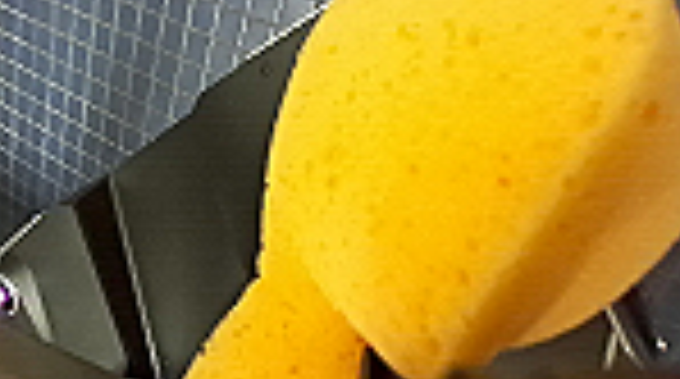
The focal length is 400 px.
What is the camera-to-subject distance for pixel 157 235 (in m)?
0.41

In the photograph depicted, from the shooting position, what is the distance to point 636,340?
0.732 ft

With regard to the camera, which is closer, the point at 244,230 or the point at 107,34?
the point at 244,230

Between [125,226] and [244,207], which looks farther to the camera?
[125,226]

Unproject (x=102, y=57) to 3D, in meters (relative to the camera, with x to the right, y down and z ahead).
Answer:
(-0.447, -0.250, 0.738)

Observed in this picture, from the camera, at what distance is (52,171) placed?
2.863 feet

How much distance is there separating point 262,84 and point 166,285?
24.1 cm

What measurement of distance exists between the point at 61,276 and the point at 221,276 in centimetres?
22.6

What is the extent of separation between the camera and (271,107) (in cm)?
29.3

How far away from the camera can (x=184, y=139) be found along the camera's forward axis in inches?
15.18

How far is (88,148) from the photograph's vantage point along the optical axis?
81.0cm

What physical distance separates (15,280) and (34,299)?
3.3 cm

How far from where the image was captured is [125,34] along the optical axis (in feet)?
2.31

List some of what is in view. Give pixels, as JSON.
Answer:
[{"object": "sponge", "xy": [476, 162]}]

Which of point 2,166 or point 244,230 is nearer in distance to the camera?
point 244,230

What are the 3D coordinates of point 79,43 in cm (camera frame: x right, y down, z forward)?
(-50.2, -28.2, 75.4)

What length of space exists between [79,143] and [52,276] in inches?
18.23

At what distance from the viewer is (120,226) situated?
45.1 cm
